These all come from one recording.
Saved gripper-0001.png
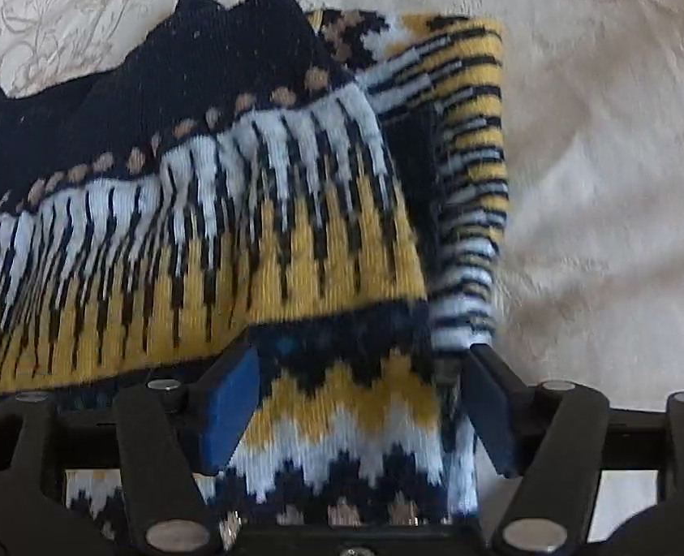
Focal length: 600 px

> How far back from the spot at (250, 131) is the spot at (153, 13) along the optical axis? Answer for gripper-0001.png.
About 95 millimeters.
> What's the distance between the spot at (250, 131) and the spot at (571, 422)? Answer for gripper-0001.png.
About 166 millimeters apart.
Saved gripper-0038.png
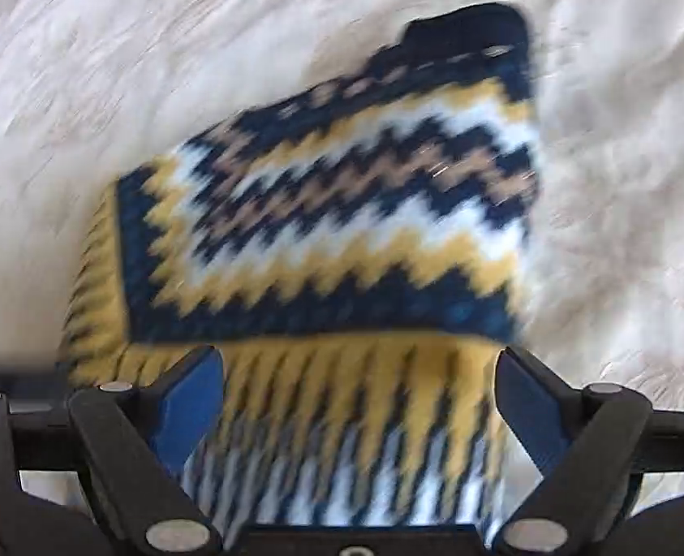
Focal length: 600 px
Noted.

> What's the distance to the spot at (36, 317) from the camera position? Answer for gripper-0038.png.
319 millimeters or so.
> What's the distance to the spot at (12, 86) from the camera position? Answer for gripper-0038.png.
Approximately 496 millimeters.
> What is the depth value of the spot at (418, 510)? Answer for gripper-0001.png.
The camera is 154 millimeters from the spot at (418, 510).
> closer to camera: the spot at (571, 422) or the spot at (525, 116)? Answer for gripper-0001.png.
The spot at (571, 422) is in front.
